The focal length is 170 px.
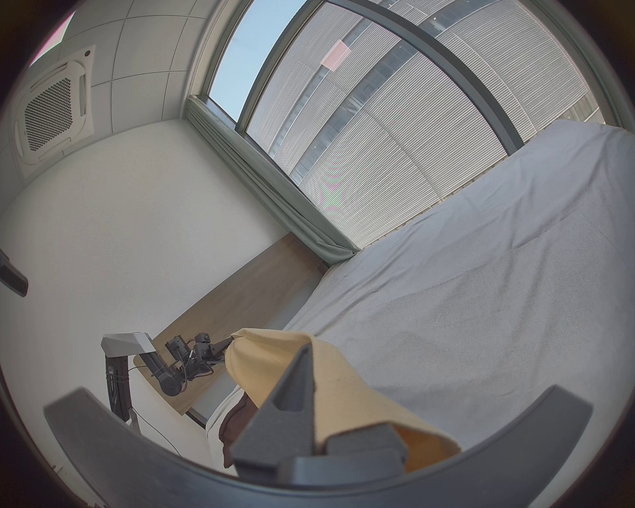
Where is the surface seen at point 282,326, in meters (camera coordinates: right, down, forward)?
(-0.230, 0.488, 1.092)

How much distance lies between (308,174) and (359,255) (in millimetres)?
753

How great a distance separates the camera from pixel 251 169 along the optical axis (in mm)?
1346

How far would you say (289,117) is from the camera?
3.698 feet

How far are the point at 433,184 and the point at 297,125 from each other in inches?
42.32

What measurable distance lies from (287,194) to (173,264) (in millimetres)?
957

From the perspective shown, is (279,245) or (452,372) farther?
(279,245)

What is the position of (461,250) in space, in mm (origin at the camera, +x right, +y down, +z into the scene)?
(433, -11, 419)

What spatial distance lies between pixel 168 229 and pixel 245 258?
1.973 ft

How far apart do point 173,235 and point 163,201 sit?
32.8 centimetres

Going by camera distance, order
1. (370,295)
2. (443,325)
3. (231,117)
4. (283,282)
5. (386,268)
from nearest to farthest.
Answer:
(443,325), (370,295), (386,268), (283,282), (231,117)

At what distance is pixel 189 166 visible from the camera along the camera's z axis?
4.099 feet

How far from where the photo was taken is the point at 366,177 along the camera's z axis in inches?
43.15

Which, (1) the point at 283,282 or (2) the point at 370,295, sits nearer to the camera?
(2) the point at 370,295

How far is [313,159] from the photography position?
1220mm

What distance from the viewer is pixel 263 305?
1.087 meters

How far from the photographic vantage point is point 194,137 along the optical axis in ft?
4.679

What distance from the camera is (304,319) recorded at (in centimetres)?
90.1

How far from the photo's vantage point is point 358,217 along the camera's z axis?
4.170 ft

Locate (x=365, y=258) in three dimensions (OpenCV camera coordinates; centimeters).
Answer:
(30.8, 2.6, 106.0)

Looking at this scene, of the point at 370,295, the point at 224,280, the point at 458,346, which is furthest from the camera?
the point at 224,280

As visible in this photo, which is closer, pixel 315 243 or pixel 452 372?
pixel 452 372

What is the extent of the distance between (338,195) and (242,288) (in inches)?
37.75
